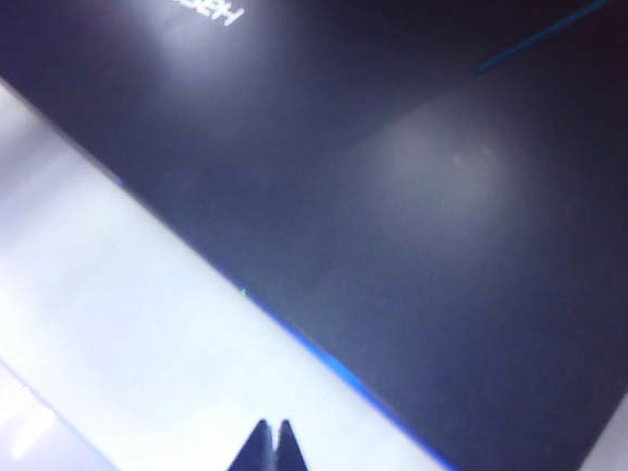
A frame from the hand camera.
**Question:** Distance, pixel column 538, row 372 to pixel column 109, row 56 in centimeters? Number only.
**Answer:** 18

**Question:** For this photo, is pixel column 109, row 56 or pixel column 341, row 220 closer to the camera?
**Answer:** pixel column 341, row 220

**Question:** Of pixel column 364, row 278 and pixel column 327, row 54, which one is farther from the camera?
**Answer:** pixel column 327, row 54

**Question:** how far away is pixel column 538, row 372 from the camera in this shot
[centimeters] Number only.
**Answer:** 10

